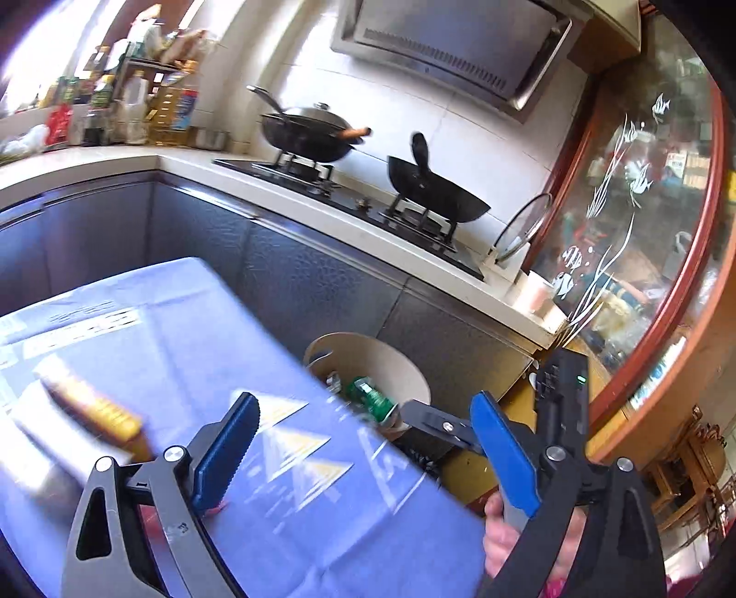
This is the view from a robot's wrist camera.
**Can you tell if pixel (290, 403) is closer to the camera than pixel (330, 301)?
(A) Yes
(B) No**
A

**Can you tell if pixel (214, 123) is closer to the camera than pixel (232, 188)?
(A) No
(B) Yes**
A

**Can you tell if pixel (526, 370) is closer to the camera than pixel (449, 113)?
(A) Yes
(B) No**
A

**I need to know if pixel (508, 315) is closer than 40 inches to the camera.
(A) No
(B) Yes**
B

